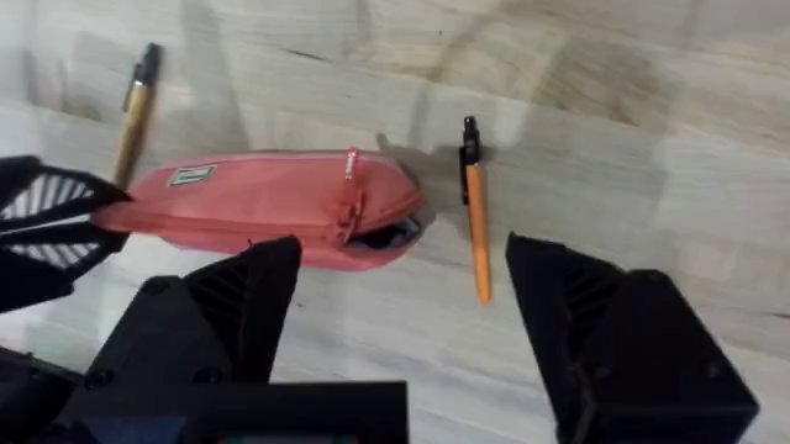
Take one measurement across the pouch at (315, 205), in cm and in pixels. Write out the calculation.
Real size ≈ 22.5 cm
Opposite edges: (132, 189), (431, 216)
Size in pixels = √((431 - 132)² + (216 - 189)²) = 300 px
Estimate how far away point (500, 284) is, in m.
0.355
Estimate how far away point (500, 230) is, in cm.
34.1
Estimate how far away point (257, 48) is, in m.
0.337
